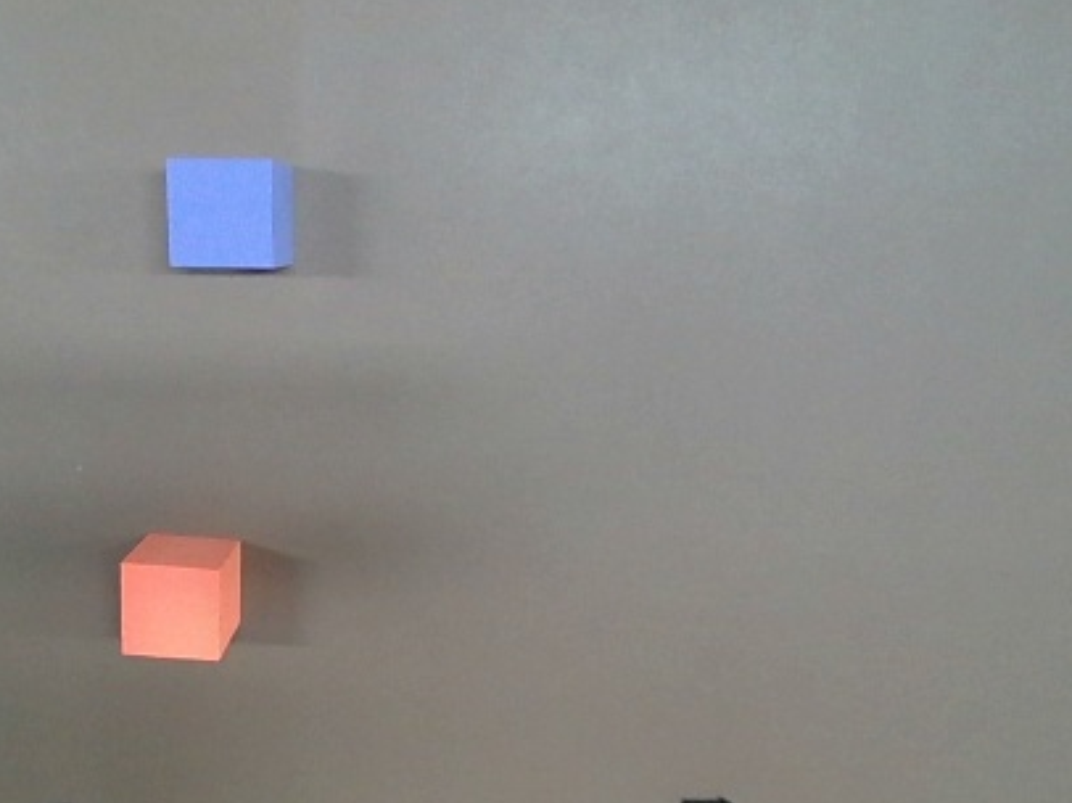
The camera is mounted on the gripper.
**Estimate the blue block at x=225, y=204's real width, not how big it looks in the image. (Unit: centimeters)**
About 6.9 cm

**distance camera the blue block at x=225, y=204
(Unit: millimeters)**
About 568 mm

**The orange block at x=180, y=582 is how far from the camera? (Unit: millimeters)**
About 621 mm

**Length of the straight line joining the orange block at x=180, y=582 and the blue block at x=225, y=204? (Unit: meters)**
About 0.227 m

